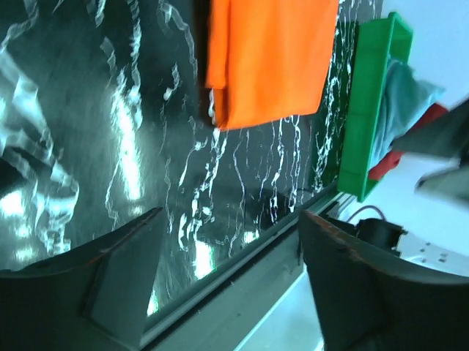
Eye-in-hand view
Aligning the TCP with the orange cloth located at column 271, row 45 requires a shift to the right.
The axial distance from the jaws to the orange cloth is 19.5cm.
